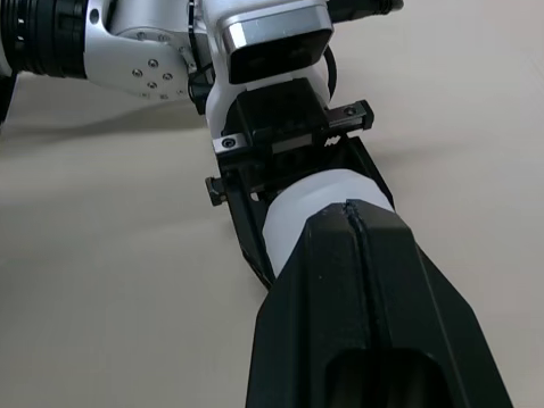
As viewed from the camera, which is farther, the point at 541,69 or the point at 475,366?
the point at 541,69

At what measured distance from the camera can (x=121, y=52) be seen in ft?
0.798

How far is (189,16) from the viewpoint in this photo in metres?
0.242

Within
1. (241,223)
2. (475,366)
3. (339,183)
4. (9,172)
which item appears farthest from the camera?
(9,172)

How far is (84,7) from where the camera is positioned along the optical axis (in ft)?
0.776

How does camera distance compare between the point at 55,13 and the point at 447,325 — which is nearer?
the point at 447,325

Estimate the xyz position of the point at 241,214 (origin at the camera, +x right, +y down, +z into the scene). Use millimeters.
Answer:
(-13, 4, 195)

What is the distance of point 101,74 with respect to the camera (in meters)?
0.253

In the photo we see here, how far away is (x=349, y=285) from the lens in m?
0.065

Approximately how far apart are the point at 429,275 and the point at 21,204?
0.261 m

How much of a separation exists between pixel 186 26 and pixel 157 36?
16 mm

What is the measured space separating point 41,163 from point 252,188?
158mm

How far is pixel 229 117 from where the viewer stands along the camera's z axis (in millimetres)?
211

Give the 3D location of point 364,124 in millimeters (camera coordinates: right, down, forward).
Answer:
(42, -36, 197)

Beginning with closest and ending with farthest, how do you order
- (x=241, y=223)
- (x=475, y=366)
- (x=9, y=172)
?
(x=475, y=366) → (x=241, y=223) → (x=9, y=172)

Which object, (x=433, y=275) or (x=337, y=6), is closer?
(x=433, y=275)

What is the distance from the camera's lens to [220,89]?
0.671ft

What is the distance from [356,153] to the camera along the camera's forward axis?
0.198m

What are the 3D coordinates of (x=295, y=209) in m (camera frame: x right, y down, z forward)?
(0.008, 0.002, 0.145)

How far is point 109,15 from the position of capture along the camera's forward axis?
244 millimetres

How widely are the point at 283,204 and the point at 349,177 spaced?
24 millimetres

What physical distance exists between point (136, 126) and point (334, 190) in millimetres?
194

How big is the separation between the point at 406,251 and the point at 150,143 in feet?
0.795
